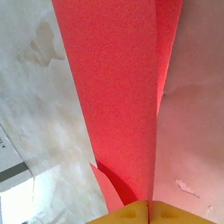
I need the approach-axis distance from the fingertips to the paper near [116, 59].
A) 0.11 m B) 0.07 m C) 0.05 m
C
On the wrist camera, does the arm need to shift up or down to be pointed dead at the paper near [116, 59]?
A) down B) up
B
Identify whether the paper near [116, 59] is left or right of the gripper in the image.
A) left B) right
A
